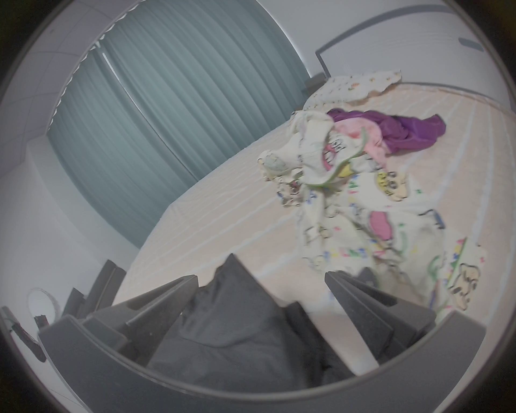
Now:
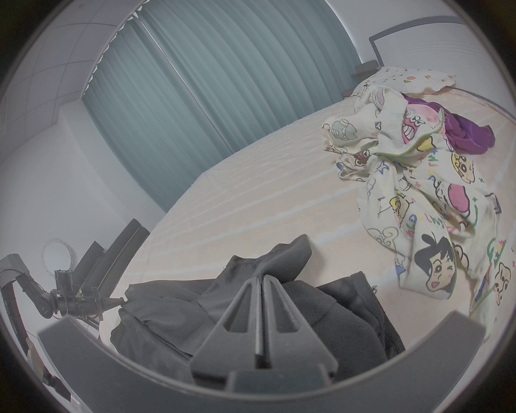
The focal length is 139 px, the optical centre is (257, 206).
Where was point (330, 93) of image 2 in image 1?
[283, 111]
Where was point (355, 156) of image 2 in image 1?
[290, 184]
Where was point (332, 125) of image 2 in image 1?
[265, 159]
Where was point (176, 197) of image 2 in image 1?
[147, 232]
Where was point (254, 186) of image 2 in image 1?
[212, 220]
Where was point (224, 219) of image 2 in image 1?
[188, 257]
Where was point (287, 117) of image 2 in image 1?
[245, 140]
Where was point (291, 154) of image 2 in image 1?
[245, 182]
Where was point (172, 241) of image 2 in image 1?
[146, 283]
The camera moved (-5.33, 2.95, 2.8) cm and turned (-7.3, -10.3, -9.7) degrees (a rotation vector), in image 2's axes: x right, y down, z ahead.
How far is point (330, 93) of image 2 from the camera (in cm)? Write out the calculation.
Match in image 1: (283, 111)
Lens distortion: too large to triangulate
Depth ≈ 106.5 cm
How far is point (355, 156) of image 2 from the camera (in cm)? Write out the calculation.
Match in image 1: (290, 184)
Lens distortion: too large to triangulate
Depth ≈ 19.5 cm
